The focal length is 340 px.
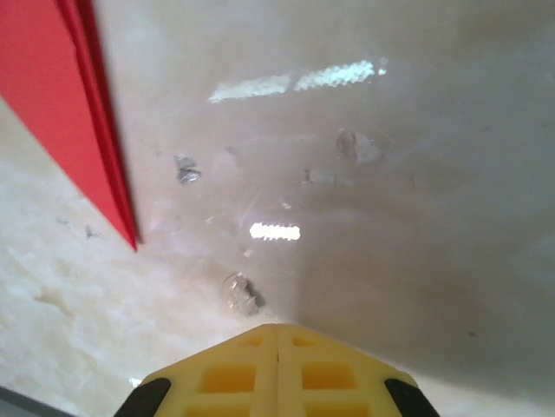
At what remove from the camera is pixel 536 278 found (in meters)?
0.07

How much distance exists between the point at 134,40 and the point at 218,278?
0.07 metres

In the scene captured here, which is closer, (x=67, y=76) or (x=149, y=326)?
(x=67, y=76)

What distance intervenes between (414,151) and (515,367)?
0.05 metres

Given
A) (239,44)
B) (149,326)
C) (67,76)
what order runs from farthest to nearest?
(149,326)
(67,76)
(239,44)

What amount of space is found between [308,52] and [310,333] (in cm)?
6.3

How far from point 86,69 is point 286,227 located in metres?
0.07

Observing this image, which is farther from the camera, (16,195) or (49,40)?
(16,195)

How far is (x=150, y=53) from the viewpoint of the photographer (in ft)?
0.27

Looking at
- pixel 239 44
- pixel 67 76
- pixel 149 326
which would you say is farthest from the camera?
pixel 149 326

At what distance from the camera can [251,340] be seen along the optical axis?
0.08 m

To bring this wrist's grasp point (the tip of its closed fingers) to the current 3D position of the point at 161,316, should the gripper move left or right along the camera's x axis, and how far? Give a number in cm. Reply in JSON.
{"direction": "left", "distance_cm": 4.2}

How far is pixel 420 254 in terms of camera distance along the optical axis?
7.4 cm

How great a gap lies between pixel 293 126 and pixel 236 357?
5.1cm

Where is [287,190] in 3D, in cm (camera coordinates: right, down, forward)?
(0.2, -0.5, 8.1)

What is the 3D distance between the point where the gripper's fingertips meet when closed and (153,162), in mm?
61

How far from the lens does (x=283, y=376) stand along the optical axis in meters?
0.06

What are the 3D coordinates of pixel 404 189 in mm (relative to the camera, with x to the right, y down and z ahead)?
(26, -5, 70)

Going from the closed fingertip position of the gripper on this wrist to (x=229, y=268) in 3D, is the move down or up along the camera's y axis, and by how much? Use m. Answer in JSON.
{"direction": "up", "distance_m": 0.019}

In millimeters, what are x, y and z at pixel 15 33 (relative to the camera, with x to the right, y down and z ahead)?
(-75, -51, 96)

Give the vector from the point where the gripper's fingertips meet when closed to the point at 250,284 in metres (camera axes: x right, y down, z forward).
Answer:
(-0.009, -0.015, 0.005)

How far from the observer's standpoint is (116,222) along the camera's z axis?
0.11 metres

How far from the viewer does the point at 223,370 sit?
70mm

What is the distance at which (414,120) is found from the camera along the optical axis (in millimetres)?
64

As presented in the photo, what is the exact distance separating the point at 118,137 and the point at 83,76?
0.02 m

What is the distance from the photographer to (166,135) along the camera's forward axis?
9.0 centimetres
